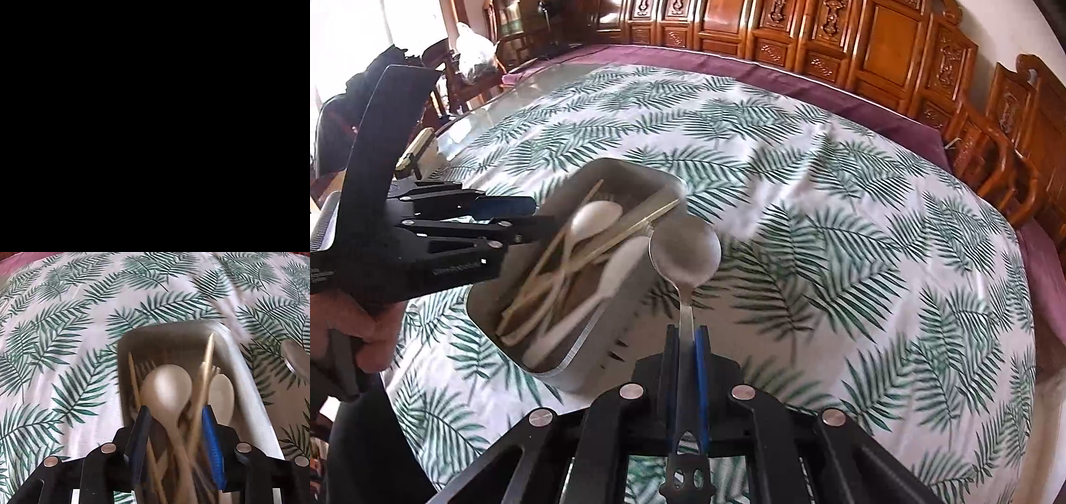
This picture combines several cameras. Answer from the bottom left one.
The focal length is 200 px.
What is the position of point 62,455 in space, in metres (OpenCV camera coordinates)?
(-0.105, 0.088, 0.189)

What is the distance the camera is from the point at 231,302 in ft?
0.986

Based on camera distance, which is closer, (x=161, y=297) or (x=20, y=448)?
(x=20, y=448)

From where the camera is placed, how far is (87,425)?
20.8cm

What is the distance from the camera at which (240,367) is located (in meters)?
0.182

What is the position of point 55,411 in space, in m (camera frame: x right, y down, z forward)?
(-0.122, 0.042, 0.215)

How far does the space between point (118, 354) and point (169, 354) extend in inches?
2.50

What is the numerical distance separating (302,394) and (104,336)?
287mm

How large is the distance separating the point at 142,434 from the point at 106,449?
0.024 m

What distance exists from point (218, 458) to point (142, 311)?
0.864 feet

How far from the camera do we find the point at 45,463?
0.072 metres

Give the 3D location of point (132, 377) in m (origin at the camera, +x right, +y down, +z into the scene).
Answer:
(-0.023, 0.000, 0.198)

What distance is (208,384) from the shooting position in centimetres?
20.0

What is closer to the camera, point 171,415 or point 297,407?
point 171,415

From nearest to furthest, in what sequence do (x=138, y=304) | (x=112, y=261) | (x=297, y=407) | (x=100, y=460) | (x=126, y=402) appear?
(x=100, y=460)
(x=126, y=402)
(x=297, y=407)
(x=138, y=304)
(x=112, y=261)

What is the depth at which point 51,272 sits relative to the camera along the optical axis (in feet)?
1.309

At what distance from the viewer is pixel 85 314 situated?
300 millimetres

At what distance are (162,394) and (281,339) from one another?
21.7 cm

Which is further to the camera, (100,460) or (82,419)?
(82,419)

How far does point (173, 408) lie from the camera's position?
17.7 centimetres

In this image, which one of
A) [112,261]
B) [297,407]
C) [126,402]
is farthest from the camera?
[112,261]

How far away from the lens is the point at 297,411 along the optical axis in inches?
7.73

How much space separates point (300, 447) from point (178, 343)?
0.194 metres
